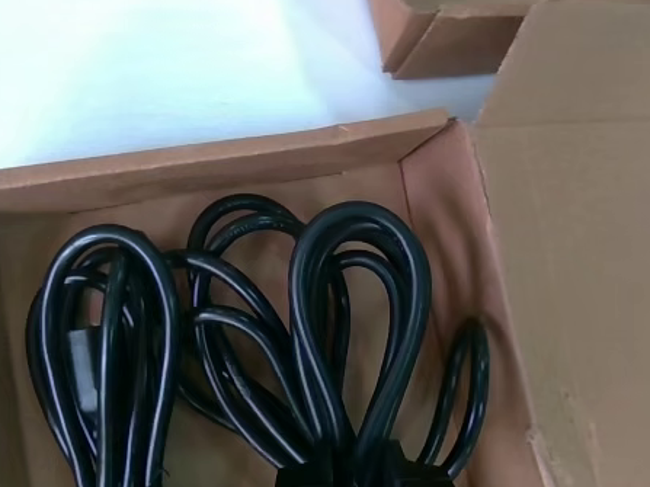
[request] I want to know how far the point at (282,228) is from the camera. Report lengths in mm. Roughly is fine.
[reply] The point at (282,228) sits about 232 mm away.
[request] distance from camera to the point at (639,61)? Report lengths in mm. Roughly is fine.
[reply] It's 249 mm away.
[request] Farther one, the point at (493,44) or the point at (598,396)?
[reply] The point at (493,44), I'd say.
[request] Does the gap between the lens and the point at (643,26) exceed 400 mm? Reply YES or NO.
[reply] NO
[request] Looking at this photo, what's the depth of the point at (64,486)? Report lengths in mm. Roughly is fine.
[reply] Depth: 214 mm.
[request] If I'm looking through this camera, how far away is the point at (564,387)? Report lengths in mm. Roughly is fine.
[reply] The point at (564,387) sits about 216 mm away.
